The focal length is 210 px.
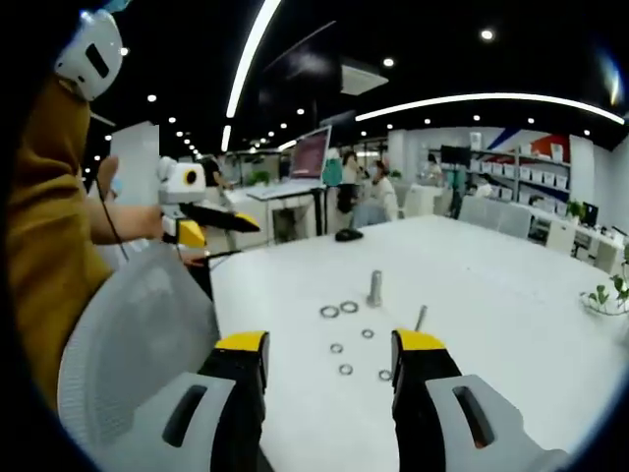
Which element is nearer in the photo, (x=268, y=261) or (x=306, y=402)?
(x=306, y=402)

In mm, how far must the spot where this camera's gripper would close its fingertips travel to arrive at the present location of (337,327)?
207

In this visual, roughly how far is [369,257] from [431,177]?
9.394ft

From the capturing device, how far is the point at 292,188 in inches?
33.49

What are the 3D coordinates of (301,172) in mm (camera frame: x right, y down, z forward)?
(-93, -325, 965)

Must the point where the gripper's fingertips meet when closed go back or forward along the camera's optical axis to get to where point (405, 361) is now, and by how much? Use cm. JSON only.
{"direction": "back", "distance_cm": 5.3}

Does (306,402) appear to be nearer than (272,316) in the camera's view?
Yes

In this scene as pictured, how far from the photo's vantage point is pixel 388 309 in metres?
0.355

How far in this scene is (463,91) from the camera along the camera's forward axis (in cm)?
193.9

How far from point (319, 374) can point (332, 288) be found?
0.700 feet

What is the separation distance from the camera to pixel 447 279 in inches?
17.24

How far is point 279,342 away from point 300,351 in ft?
0.120

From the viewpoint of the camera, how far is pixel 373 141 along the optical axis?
4074 mm

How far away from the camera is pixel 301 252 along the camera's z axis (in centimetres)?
62.1

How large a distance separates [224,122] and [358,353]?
16.057 ft

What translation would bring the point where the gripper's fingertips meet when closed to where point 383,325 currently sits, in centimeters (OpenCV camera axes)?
(10.0, 8.0, 18.8)

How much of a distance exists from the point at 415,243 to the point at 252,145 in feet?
14.762

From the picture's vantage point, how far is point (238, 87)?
8.376 feet

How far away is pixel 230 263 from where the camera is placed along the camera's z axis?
54.7 cm

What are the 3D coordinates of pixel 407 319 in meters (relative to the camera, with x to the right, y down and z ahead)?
(0.151, 0.137, 0.323)

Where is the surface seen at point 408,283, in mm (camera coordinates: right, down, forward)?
(198, 98, 435)

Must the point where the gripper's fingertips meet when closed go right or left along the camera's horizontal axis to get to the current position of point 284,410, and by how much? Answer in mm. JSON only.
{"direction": "left", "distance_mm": 45}

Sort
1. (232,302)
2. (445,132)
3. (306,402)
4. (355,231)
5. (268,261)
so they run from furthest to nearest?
1. (445,132)
2. (355,231)
3. (268,261)
4. (232,302)
5. (306,402)

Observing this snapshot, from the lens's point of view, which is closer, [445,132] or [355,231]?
[355,231]

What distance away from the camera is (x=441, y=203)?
2.523 metres

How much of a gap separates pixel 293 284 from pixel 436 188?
9.008 feet

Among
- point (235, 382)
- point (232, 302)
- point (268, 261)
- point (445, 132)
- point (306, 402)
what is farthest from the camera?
point (445, 132)
